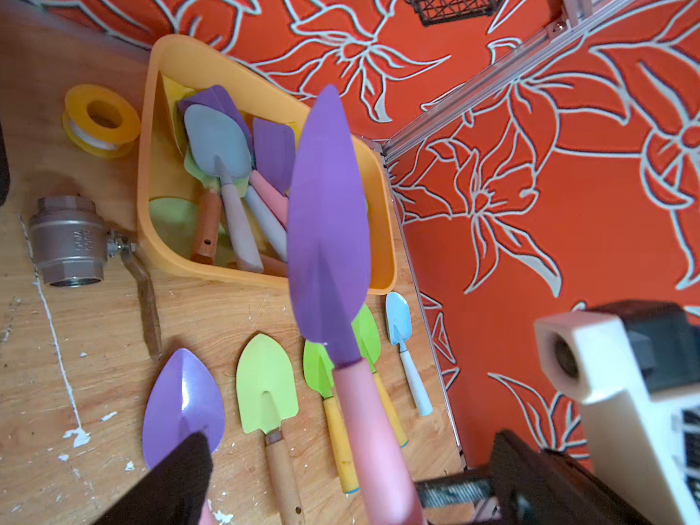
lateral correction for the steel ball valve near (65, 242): Left
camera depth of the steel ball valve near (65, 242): 23.6 cm
